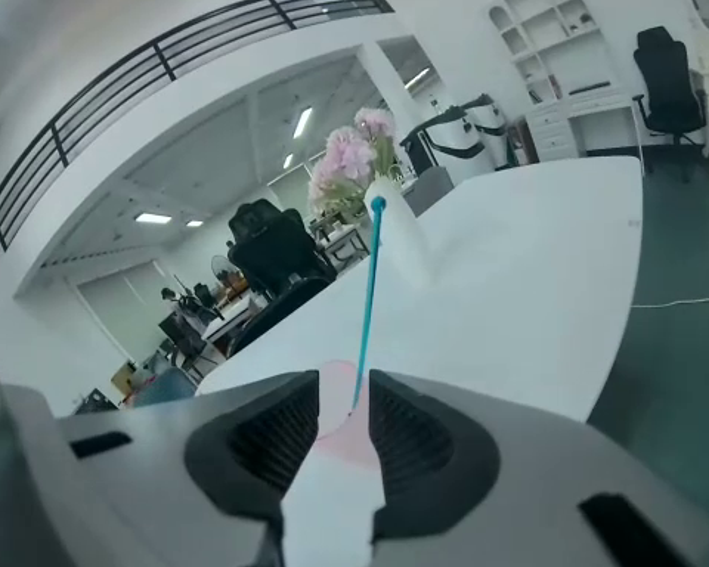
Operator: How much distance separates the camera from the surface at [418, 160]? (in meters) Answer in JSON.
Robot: {"value_m": 1.98}
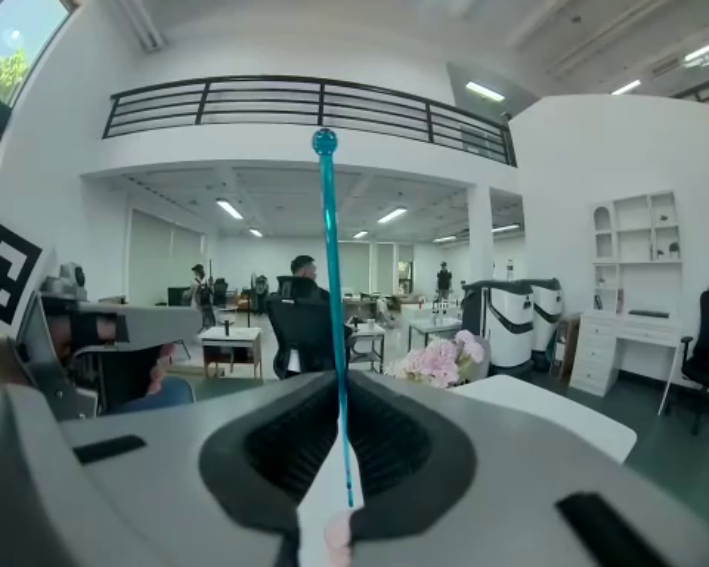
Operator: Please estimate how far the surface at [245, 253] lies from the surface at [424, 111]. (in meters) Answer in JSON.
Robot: {"value_m": 5.19}
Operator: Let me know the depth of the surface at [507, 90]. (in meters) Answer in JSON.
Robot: {"value_m": 3.25}
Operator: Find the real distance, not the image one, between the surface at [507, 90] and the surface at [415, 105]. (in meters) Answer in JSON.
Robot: {"value_m": 3.10}
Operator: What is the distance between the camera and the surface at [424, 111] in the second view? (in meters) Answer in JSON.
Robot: {"value_m": 2.46}
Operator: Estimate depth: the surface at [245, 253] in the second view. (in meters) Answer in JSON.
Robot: {"value_m": 5.53}
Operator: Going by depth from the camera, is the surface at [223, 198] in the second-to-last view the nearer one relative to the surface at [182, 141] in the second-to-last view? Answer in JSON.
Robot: {"value": false}
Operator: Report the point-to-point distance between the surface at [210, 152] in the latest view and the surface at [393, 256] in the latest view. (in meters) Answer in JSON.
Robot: {"value_m": 5.03}
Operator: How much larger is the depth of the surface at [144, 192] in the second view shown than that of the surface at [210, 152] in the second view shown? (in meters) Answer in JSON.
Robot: {"value_m": 0.79}
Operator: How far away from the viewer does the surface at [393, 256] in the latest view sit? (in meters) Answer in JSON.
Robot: {"value_m": 6.09}
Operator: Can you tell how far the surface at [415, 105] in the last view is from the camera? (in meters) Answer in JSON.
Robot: {"value_m": 2.47}
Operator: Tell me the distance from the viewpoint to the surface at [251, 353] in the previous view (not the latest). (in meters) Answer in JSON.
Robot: {"value_m": 0.53}
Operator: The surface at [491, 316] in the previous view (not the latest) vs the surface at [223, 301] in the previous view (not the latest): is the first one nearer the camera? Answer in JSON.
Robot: {"value": true}
